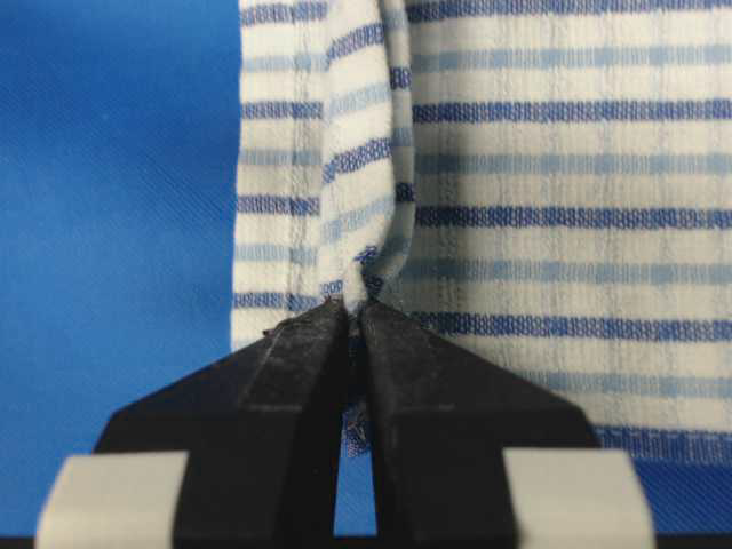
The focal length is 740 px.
Tell me the distance between the camera and the spot at x=278, y=392. [inches] Just the number.
3.7
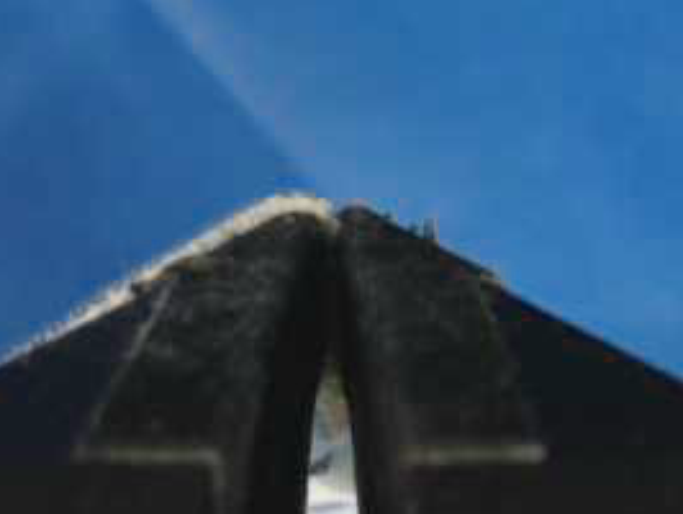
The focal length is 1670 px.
Tell me the distance between the camera and the spot at x=417, y=98. [inches] Just the number.
14.1
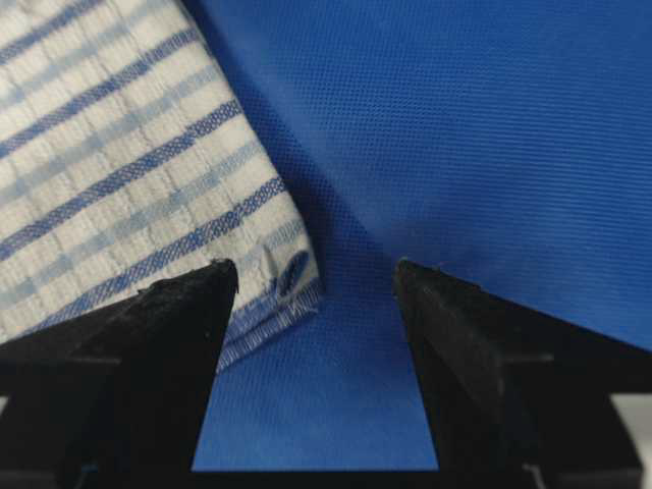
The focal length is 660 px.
Tell me the distance between the camera and the spot at x=29, y=318. [inches] Just the number.
7.3
